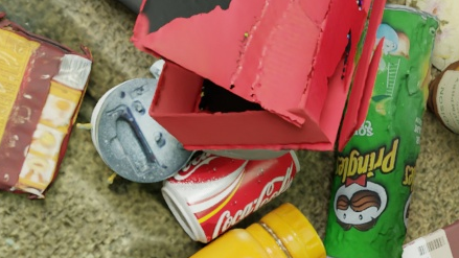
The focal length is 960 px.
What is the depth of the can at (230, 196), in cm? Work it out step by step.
Edge pixels: (182, 228), (294, 152)
True size ≈ 11.2 cm
Size in pixels = √((294 − 182)² + (228 − 152)²) = 135 px
Depth = focal length × true size ÷ size in pixels = 960 × 11.2 ÷ 135 = 79.6 cm
